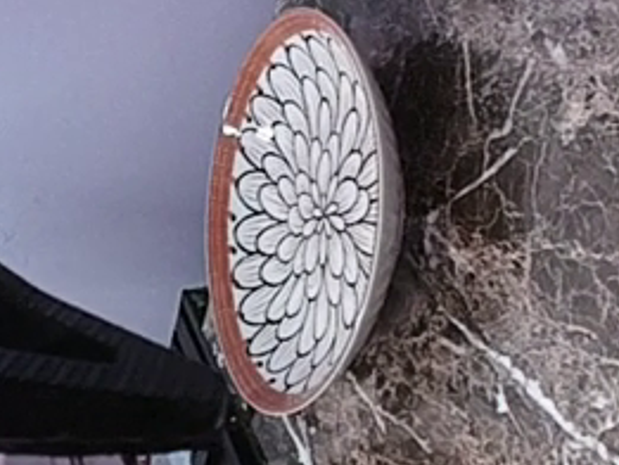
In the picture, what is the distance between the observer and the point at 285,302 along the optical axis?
0.454m

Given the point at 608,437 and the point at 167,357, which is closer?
the point at 167,357

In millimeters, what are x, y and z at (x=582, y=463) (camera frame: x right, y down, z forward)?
(95, 75, 259)

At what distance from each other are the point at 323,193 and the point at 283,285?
0.066 meters

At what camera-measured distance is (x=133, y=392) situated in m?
0.094

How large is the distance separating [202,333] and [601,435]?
40.7cm

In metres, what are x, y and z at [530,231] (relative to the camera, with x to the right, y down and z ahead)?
(0.082, -0.001, 0.297)

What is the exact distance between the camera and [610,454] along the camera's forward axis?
24.8 centimetres

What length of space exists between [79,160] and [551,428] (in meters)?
0.406

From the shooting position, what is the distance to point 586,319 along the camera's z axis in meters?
0.267

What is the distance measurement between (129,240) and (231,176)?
15.8cm

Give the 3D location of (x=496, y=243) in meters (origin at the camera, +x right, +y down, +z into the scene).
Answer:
(0.073, 0.003, 0.313)

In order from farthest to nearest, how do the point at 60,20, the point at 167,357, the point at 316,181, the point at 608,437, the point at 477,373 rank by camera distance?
the point at 60,20 > the point at 316,181 > the point at 477,373 > the point at 608,437 > the point at 167,357

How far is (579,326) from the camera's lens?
270 millimetres

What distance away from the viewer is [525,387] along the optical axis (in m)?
0.291

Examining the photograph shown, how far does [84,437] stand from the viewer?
90 mm

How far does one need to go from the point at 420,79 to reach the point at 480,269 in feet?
0.315

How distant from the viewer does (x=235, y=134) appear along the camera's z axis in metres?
0.486

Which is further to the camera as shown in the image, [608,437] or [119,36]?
[119,36]

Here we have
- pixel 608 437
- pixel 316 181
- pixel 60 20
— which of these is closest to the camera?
pixel 608 437

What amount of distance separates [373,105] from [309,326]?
0.474 feet

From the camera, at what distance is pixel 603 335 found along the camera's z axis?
0.259 meters

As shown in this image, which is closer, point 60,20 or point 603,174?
point 603,174
